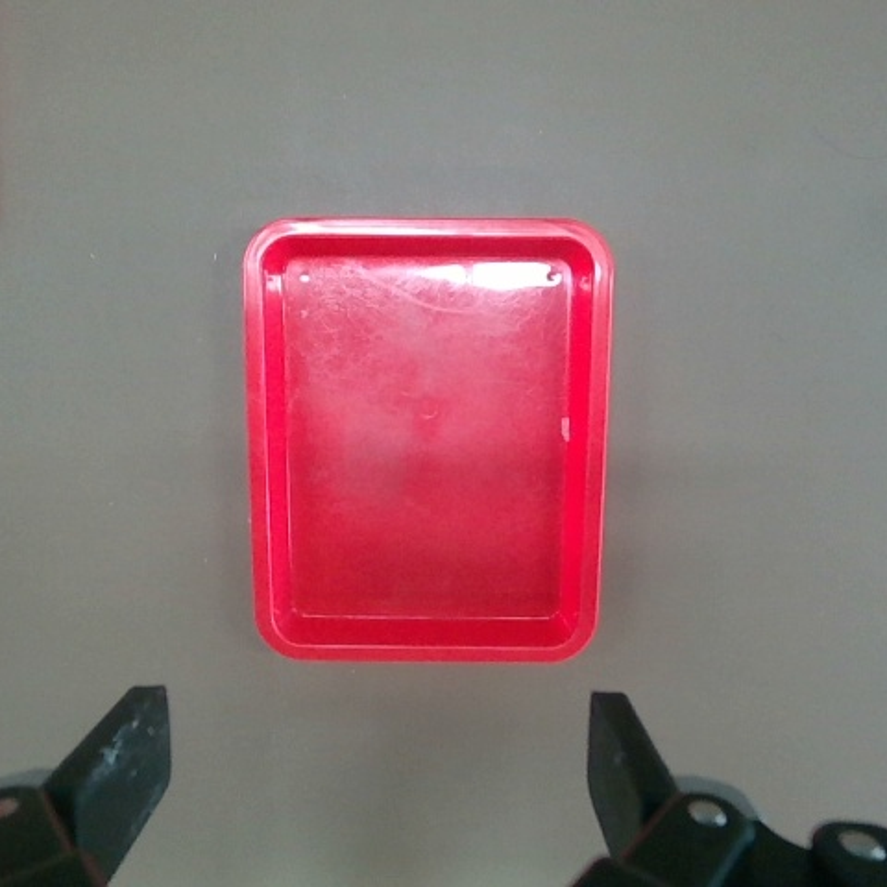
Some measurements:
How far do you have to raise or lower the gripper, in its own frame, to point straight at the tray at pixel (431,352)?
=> 8.7 cm up
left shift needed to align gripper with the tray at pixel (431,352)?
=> no
